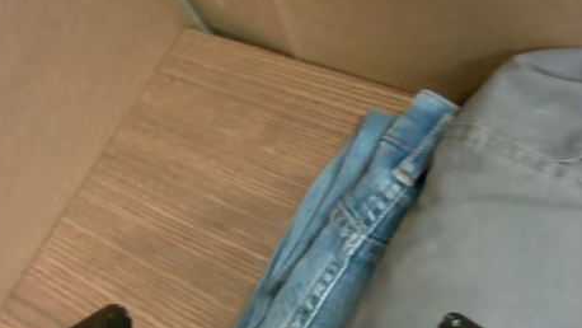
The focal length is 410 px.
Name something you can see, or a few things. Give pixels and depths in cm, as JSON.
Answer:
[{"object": "grey shorts", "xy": [539, 209], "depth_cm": 19.7}]

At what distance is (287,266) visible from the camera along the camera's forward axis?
0.28 meters

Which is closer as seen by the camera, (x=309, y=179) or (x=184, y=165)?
(x=309, y=179)

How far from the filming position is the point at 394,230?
0.766 feet

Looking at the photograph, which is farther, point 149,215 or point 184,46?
point 184,46

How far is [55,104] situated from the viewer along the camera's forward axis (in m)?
0.30

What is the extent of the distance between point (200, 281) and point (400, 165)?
0.17 meters

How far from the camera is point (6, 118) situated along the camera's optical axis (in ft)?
0.91

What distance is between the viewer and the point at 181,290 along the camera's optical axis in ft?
0.98

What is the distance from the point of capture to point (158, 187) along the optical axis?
0.34 meters

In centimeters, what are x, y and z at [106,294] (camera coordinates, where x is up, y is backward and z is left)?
(-9.9, -30.6, 14.1)

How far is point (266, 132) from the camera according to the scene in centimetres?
34.2

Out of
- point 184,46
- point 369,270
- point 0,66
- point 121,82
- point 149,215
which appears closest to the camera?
point 369,270

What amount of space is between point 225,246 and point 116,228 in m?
0.10

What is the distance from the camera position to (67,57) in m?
0.30

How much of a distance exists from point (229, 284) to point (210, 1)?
8.93 inches

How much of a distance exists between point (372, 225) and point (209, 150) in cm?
16.2

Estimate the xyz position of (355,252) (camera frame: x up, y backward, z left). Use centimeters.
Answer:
(-5.2, -24.2, -3.8)
